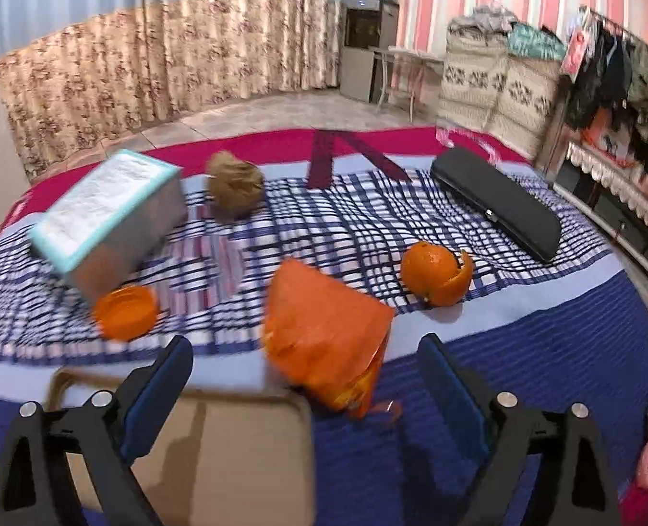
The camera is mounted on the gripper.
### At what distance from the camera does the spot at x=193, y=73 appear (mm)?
1684 mm

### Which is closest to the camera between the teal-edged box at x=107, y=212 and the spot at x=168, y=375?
the spot at x=168, y=375

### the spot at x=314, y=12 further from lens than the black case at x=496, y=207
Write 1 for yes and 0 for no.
1

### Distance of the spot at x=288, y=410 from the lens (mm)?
128 mm

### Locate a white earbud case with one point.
not found

